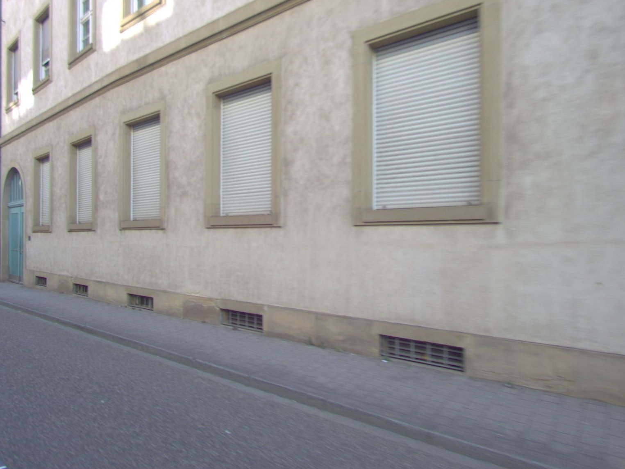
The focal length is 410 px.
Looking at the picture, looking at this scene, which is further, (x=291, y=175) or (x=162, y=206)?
(x=162, y=206)

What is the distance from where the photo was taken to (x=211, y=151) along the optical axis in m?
6.78

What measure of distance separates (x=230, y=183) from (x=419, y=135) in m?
3.28

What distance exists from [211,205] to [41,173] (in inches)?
344

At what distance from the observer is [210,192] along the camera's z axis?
6.79 metres

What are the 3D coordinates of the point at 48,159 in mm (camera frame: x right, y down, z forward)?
(-7909, -2180, 11814)

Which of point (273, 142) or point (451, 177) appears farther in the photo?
point (273, 142)

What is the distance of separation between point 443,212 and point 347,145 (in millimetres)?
1487

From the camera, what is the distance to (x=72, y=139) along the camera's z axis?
1010cm

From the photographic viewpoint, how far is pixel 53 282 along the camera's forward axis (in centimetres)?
1096

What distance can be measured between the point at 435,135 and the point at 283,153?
212 centimetres

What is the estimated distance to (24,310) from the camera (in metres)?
8.45

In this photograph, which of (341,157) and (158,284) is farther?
(158,284)

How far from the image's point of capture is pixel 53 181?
36.1 ft

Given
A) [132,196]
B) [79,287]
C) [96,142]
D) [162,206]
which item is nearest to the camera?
[162,206]

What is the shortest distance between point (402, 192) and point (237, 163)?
9.62 feet

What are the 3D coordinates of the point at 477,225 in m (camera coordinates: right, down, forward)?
(1.72, -0.09, 4.39)

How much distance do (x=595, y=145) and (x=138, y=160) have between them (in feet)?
25.7

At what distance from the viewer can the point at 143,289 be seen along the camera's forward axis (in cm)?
798

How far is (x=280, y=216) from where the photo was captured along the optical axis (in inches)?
232

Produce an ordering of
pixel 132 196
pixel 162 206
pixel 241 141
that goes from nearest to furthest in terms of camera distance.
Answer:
pixel 241 141
pixel 162 206
pixel 132 196

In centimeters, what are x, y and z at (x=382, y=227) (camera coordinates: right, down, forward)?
(84, -8, 500)

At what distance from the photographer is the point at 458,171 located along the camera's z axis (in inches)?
184
